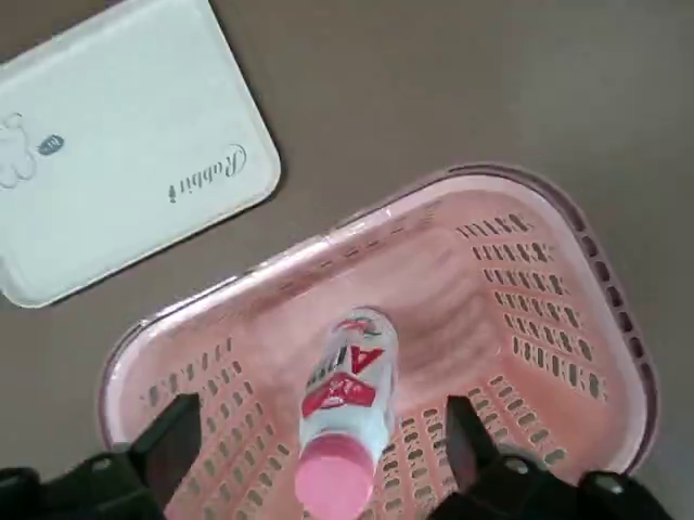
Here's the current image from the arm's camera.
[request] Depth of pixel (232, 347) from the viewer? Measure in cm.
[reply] 38.6 cm
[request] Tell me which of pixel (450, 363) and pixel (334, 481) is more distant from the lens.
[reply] Pixel (450, 363)
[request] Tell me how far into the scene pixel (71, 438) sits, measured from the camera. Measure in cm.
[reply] 42.8 cm
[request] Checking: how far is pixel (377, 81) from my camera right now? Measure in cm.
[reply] 38.9 cm
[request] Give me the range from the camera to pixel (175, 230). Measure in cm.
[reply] 40.6 cm
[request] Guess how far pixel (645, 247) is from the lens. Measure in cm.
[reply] 38.2 cm
